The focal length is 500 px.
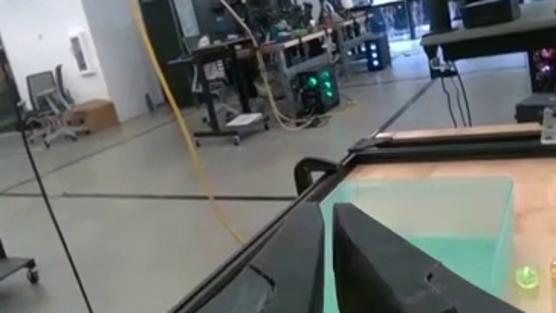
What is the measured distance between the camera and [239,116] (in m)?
5.020

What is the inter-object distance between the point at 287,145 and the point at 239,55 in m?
1.069

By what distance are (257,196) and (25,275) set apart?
4.623 feet

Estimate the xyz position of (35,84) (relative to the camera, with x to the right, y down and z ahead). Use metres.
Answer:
(-3.014, -0.896, 6.107)

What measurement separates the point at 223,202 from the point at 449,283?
125.13 inches

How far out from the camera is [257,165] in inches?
149.45

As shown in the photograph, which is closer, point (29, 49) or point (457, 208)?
point (457, 208)

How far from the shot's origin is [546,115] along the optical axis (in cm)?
79.8

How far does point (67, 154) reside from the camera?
5527mm

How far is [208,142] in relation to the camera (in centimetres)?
486.7

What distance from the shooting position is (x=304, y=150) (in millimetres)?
3933

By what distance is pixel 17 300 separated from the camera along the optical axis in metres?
2.541

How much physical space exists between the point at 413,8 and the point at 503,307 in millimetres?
5658

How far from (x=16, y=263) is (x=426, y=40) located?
2.519 meters

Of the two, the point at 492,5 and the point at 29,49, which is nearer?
the point at 492,5

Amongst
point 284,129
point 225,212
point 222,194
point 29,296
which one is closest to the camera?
point 29,296

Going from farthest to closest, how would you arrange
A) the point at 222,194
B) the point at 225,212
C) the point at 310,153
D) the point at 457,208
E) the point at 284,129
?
1. the point at 284,129
2. the point at 310,153
3. the point at 222,194
4. the point at 225,212
5. the point at 457,208

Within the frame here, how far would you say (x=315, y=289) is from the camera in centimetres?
7.2

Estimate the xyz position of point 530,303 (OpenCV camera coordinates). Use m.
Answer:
(0.209, 0.121, 0.412)

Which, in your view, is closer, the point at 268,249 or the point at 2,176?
the point at 268,249

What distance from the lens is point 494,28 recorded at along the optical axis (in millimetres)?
1105

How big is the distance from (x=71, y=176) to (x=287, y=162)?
2281 millimetres

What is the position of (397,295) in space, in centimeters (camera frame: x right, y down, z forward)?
(1.6, 1.9, 6.8)
